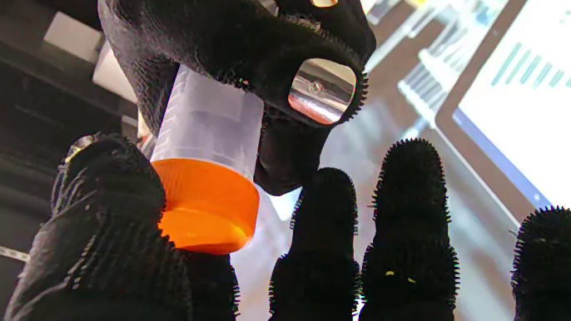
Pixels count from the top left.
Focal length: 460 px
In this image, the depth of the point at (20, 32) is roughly 404cm.
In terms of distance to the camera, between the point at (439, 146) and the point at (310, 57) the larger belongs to the point at (439, 146).
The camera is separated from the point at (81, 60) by 408cm.
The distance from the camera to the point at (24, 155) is 326cm.
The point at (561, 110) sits 68cm from the camera.
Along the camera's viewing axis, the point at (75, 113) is 364cm out.
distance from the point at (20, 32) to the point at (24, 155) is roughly 138cm
